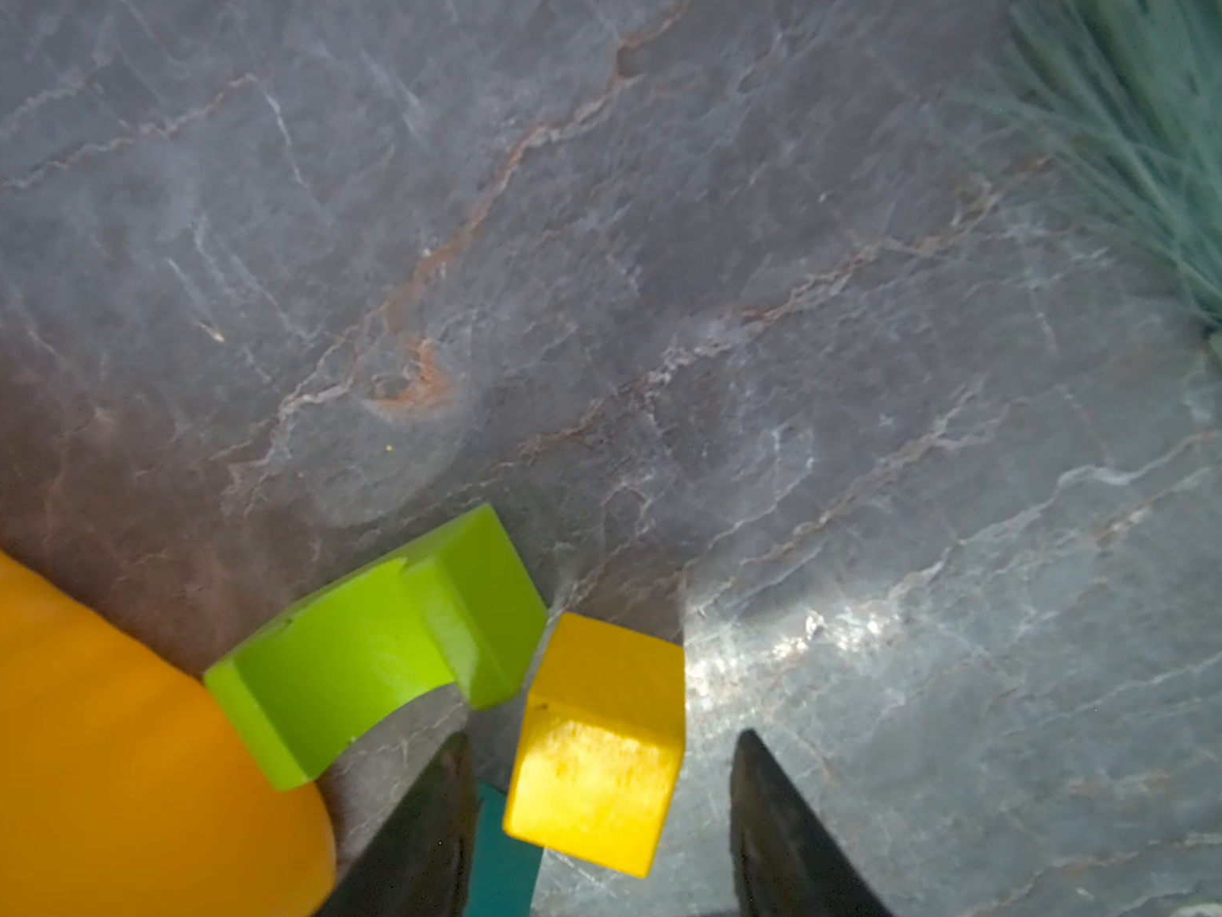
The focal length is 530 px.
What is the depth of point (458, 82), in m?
0.099
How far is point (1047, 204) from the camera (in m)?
0.091
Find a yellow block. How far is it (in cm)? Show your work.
Pixel: (601, 742)
Opposite edges: (524, 721), (680, 766)
Size in the image = √((680 − 524)² + (766 − 721)²) = 162 px
Real size ≈ 2.8 cm
Depth = focal length × real size / size in the image = 530 × 2.8 / 162 = 9.2 cm
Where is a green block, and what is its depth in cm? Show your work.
Pixel: (426, 620)
Opposite edges: (240, 735), (532, 582)
Size in the image = √((532 − 240)² + (735 − 582)²) = 330 px
Real size ≈ 6.3 cm
Depth = focal length × real size / size in the image = 530 × 6.3 / 330 = 10.1 cm
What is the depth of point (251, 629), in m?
0.134
